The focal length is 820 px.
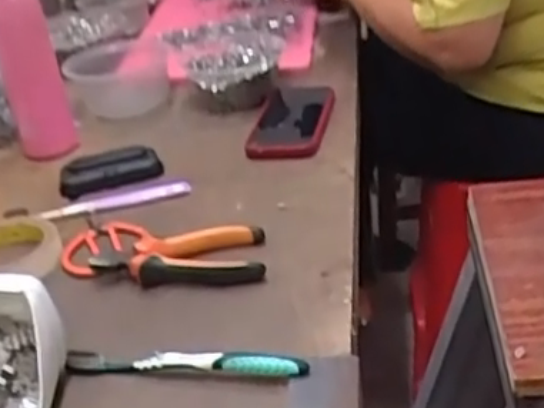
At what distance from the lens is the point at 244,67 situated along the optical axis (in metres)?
1.037

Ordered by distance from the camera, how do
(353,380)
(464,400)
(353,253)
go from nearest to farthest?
(353,380)
(353,253)
(464,400)

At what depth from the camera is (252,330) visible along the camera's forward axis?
63.5 cm

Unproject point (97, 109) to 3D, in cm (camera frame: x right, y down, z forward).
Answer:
(-22.8, -12.4, 110.2)

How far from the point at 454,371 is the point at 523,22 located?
50.0cm

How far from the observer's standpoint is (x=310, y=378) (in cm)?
57.5

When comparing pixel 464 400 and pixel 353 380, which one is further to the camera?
pixel 464 400

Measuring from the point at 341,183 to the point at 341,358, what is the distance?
0.285 m

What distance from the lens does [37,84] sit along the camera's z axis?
1.024 meters

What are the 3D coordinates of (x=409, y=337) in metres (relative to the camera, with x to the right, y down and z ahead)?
(0.277, 0.269, 1.638)

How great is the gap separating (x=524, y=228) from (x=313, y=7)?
0.632 m

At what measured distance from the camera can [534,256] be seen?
0.735 meters

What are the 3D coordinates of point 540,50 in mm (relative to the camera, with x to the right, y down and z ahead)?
(381, -217, 1166)

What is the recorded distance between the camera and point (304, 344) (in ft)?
2.049

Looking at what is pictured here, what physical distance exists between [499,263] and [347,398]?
247 millimetres

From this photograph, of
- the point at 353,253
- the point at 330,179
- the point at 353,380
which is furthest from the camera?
the point at 330,179

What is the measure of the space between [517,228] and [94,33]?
0.777 metres

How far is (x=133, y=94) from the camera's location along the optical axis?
1099 millimetres

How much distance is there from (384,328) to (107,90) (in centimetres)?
81.6

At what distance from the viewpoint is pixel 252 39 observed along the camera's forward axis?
106.9 cm

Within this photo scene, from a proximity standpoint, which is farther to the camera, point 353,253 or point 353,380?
point 353,253

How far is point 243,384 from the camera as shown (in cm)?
58.6
